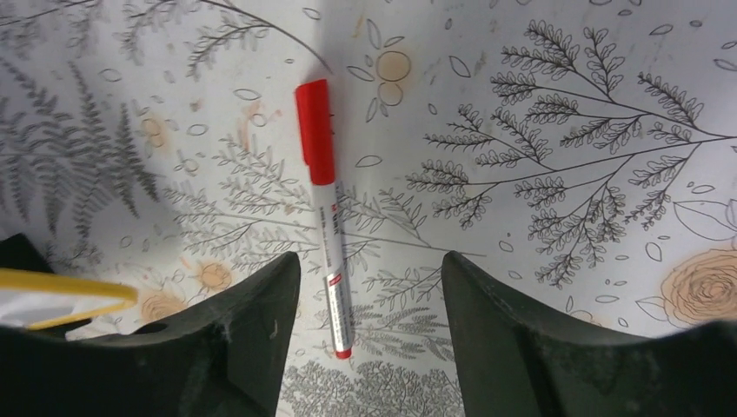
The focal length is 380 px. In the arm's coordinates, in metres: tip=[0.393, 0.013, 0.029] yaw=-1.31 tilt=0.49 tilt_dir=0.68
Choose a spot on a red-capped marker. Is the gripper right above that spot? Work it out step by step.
Red-capped marker: at (327, 209)
Where the gripper would land: (382, 230)
Offset right in the picture: about -0.024 m
Offset up in the picture: about 0.010 m
Picture right, in the arm's axes = (cos(yaw), sin(yaw)) = (cos(-1.31), sin(-1.31)) = (0.258, -0.966)
Picture up, in the arm's axes = (-sin(yaw), cos(yaw)) = (0.966, 0.258)
Move = offset right * picture right + offset up * picture up = -0.024 * (0.258, -0.966) + 0.010 * (0.966, 0.258) = (0.003, 0.026) m
Target = tip + move = (0.393, 0.013) + (0.003, 0.026) = (0.396, 0.039) m
Length of the move = sqrt(0.003^2 + 0.026^2) = 0.026 m
Lined up (within 0.02 m)? 0.026 >= 0.02, so no
